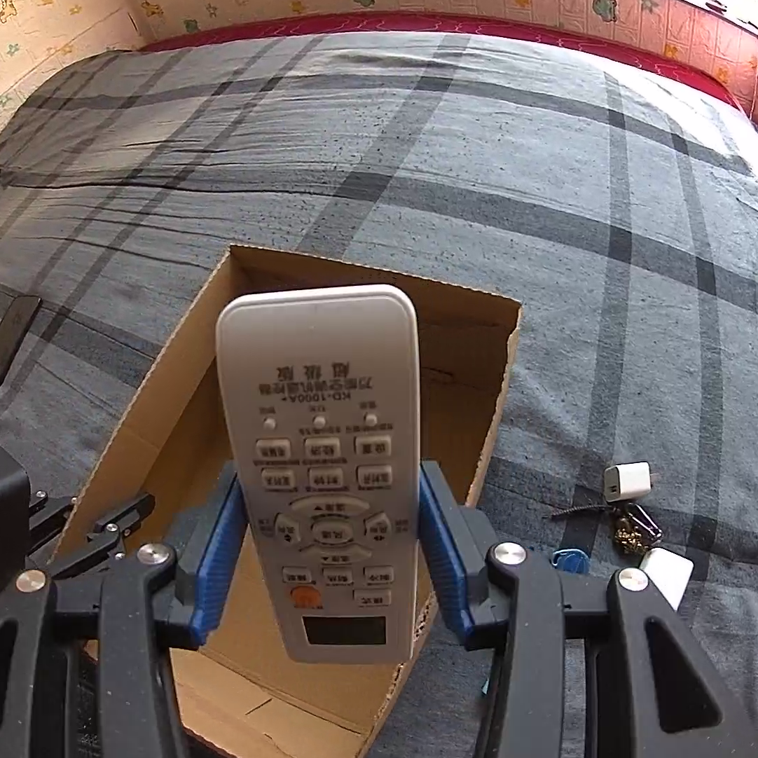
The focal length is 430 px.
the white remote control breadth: 5 centimeters
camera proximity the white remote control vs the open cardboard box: the white remote control
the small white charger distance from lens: 25 centimeters
